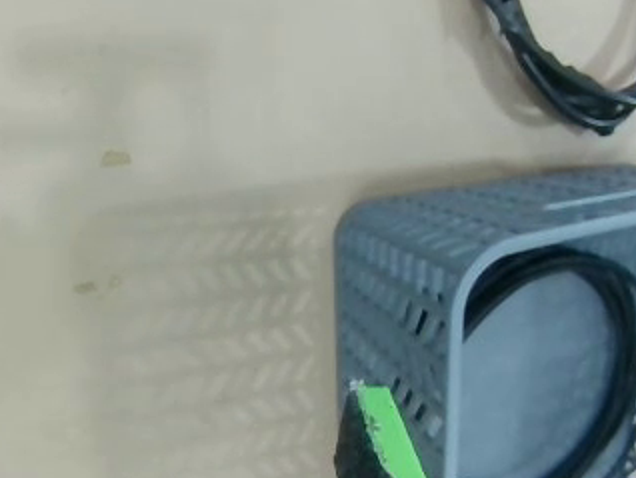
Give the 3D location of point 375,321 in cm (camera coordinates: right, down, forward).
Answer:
(2.4, 3.4, 30.4)

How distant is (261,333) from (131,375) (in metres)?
0.064

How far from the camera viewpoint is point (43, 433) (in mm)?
314

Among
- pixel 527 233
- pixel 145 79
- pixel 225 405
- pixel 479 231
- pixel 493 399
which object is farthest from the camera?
pixel 493 399

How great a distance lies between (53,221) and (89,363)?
68 millimetres

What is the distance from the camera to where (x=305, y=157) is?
0.329 m

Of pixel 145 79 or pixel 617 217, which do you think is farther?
pixel 145 79

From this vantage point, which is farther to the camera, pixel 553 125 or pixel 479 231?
pixel 553 125

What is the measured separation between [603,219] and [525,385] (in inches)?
7.21

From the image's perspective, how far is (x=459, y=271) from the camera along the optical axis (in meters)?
0.231

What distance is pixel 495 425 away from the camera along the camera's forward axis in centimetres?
40.0

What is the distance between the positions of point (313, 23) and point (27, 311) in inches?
7.13

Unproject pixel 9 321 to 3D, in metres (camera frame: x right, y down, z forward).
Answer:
(-0.135, 0.038, 0.299)

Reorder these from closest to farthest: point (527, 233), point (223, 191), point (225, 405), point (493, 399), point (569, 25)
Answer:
1. point (527, 233)
2. point (223, 191)
3. point (225, 405)
4. point (569, 25)
5. point (493, 399)

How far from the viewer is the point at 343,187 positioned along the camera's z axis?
338mm

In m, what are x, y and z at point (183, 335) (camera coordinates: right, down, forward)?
(-0.061, 0.044, 0.327)

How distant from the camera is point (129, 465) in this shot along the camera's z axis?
332 mm

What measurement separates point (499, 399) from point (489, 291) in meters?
0.069

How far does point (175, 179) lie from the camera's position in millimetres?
311

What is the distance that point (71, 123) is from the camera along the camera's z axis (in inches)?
11.42

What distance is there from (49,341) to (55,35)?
135 millimetres

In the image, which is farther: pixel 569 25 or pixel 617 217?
pixel 569 25

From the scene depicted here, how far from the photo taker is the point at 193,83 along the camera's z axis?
0.304 m
